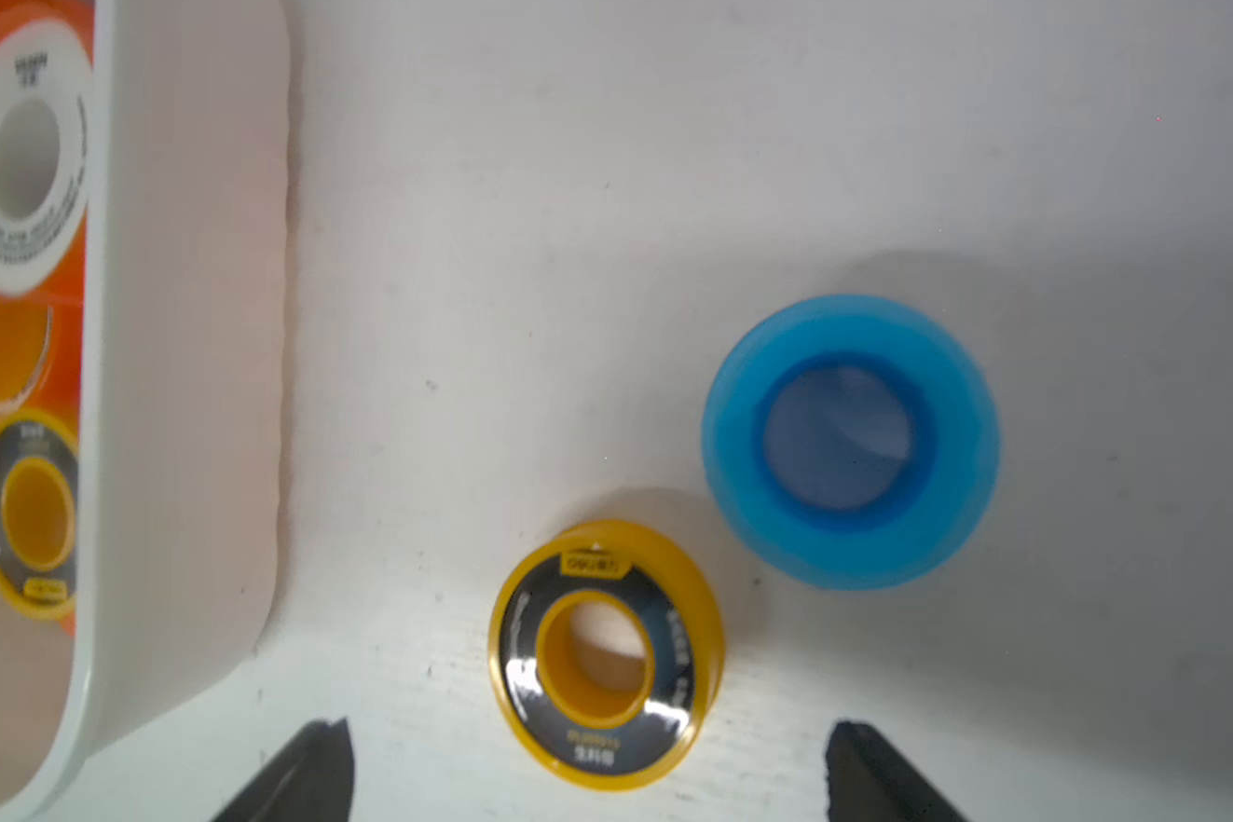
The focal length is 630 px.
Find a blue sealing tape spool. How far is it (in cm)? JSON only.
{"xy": [852, 417], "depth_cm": 14.3}
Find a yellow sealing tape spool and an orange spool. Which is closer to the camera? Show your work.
Yellow sealing tape spool: at (609, 736), depth: about 14.4 cm
Orange spool: at (13, 130), depth: about 16.9 cm
Comparison: 14.4 < 16.9
Closer: yellow sealing tape spool
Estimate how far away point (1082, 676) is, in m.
0.129
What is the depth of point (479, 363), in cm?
17.6
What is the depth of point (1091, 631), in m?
0.129
